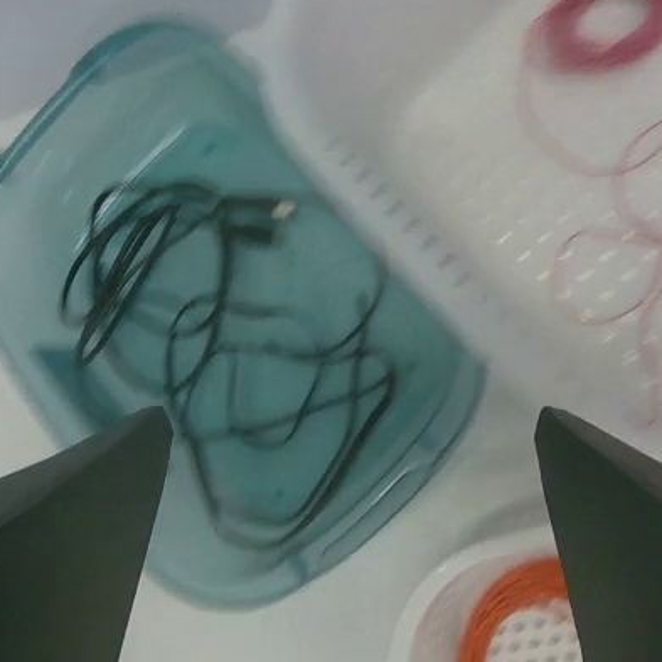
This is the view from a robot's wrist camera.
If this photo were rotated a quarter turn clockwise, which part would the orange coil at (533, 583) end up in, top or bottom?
bottom
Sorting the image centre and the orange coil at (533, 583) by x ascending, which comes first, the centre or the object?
the centre
